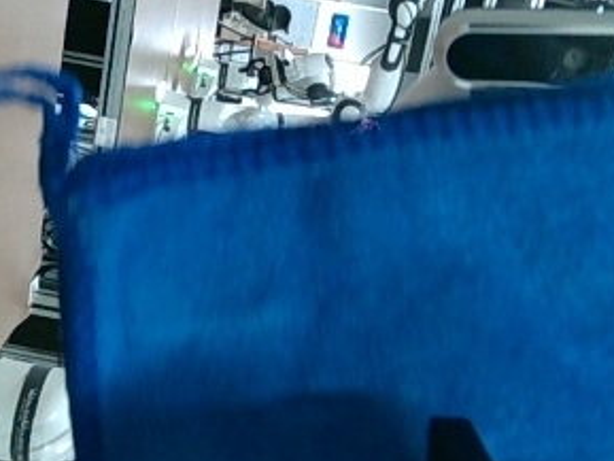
Input: the depth at the point at (283, 266)? [inches]
Output: ~6.0in.
Input: How far off is the cloth @ (404, 319) from whoever took this picture? [inches]
Output: ~6.2in.
Input: Based on this photo, what's the distance between the point at (181, 357) and the point at (264, 296)? [inches]
Output: ~0.7in.
Input: What's the camera depth reading for the point at (430, 137)? [inches]
Output: ~6.1in.
Input: Has the point at (319, 145) got more than 2in of space between it and the camera?
Output: Yes.
